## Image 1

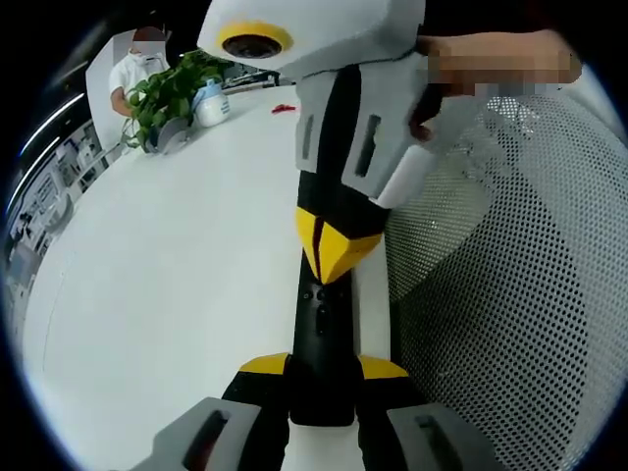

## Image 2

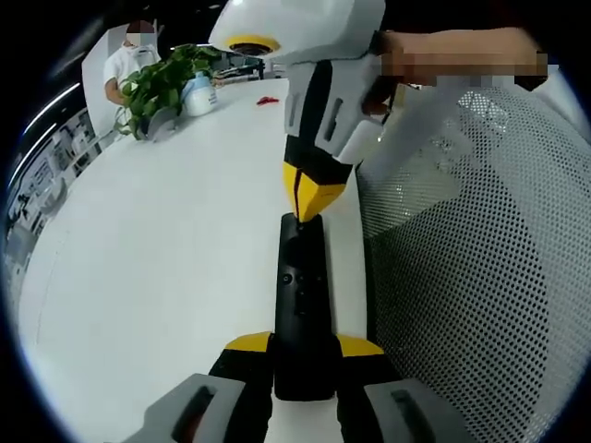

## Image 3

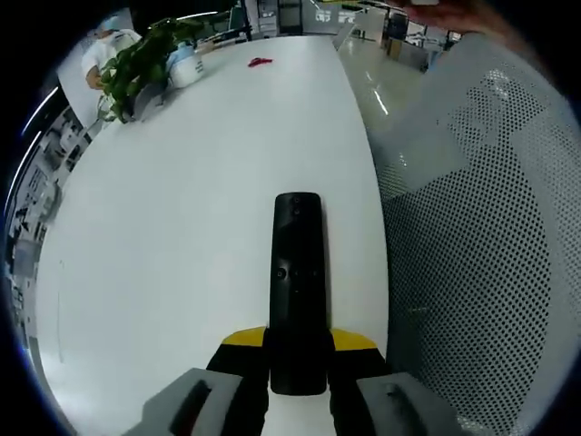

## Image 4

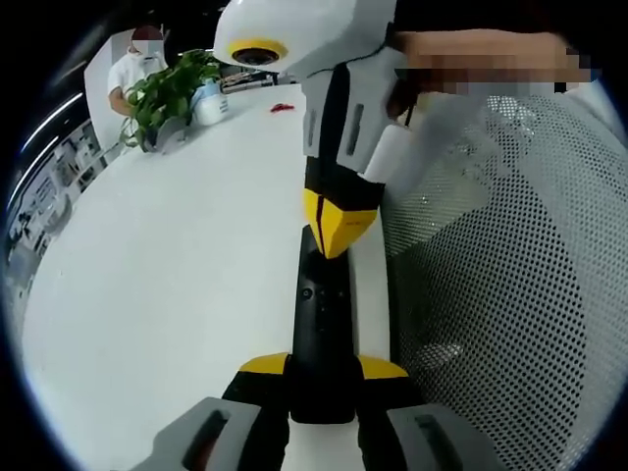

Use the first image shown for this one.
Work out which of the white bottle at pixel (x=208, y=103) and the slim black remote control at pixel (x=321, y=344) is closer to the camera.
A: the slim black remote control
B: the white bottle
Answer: A: the slim black remote control
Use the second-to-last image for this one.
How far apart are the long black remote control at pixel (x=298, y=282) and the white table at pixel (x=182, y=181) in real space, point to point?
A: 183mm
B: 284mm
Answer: A: 183mm
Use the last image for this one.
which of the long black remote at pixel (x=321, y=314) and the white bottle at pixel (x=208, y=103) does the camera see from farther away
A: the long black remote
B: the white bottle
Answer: B: the white bottle
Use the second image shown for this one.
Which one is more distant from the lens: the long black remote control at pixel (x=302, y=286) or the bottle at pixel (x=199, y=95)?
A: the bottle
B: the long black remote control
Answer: A: the bottle
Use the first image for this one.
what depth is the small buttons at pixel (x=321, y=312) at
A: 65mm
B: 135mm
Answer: B: 135mm
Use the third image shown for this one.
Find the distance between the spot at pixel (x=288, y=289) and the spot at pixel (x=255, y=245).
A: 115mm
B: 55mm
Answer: B: 55mm
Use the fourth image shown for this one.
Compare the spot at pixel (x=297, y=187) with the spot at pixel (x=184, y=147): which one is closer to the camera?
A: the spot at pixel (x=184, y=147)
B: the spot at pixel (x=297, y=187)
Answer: B: the spot at pixel (x=297, y=187)
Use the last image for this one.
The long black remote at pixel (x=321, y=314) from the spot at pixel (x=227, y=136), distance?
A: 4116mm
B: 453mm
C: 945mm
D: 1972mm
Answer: B: 453mm
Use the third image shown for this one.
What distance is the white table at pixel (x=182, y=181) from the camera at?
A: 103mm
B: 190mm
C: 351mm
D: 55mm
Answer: B: 190mm
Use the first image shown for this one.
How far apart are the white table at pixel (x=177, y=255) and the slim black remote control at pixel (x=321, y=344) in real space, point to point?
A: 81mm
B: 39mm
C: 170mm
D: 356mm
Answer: C: 170mm
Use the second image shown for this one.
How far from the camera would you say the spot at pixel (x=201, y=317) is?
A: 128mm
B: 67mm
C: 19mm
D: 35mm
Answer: A: 128mm
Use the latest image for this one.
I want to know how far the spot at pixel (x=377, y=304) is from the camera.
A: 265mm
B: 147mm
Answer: B: 147mm
